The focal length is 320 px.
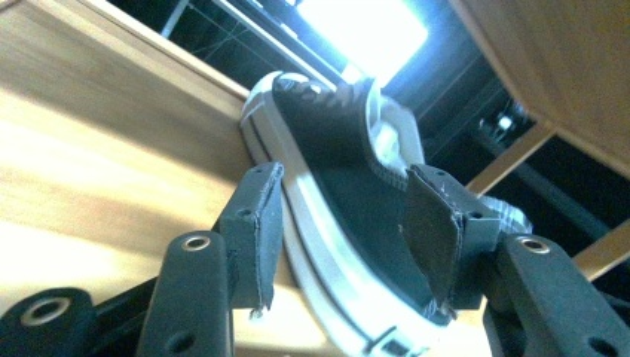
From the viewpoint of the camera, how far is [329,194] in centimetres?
15.6

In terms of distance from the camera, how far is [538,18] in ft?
0.747

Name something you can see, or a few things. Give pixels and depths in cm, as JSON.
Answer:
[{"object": "shelf", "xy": [109, 148], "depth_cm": 12.9}]

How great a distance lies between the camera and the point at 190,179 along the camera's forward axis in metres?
0.149

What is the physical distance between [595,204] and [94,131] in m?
1.330

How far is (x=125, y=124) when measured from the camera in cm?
14.7

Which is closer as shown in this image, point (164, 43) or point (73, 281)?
point (73, 281)

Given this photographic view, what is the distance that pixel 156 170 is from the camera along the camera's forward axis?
13.9 centimetres

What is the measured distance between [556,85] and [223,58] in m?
1.565

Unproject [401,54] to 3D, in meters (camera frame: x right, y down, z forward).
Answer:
(0.394, -0.566, 1.462)

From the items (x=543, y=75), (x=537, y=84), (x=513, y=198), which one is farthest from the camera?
(x=513, y=198)

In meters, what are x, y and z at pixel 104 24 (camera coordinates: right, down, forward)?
(-0.134, -0.098, 0.204)

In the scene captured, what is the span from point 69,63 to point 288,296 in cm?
15.0

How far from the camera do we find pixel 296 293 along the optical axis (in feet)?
0.454

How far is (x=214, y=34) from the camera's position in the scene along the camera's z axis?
1.550 meters

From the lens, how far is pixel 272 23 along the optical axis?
3.118 ft

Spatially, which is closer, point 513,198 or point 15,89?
point 15,89

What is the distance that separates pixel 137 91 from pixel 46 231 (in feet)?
0.347
